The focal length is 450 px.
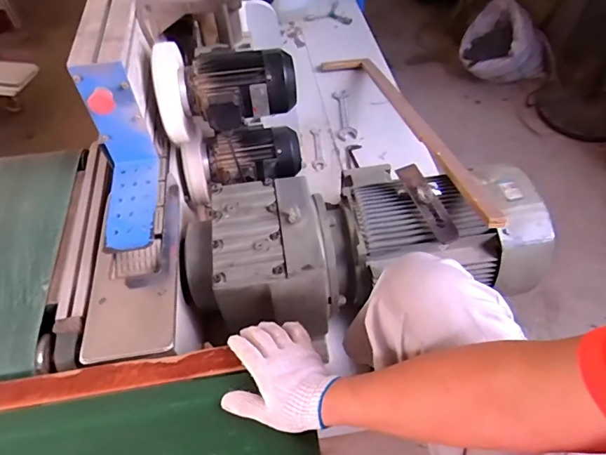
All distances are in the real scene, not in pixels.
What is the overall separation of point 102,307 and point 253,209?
0.309 meters

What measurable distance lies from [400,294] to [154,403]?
14.12 inches

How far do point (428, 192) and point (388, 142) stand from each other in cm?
61.1

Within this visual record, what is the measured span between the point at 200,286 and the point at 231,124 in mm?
308

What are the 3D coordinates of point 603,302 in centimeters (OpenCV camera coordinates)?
(116.4, 29.2, 173.6)

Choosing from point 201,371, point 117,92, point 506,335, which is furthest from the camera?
point 117,92

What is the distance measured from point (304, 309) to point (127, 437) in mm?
337

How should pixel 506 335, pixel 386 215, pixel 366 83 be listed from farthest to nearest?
pixel 366 83 → pixel 386 215 → pixel 506 335

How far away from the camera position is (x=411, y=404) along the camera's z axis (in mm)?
459

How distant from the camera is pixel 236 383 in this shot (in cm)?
60.6

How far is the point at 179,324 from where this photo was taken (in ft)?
2.678

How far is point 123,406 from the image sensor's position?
0.598 metres

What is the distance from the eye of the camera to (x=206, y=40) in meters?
1.009

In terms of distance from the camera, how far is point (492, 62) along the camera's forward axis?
2.605 metres

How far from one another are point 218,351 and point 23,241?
0.422 meters

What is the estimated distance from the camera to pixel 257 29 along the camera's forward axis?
3.692 ft

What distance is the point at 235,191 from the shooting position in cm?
86.5

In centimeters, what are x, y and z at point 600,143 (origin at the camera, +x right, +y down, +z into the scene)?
(152.2, -42.9, 229.5)

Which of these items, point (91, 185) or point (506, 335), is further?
point (91, 185)

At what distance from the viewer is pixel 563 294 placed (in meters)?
1.778

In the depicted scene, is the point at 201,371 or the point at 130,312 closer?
the point at 201,371

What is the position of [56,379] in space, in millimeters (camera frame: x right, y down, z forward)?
(-346, 213, 628)

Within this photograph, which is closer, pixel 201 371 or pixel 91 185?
pixel 201 371
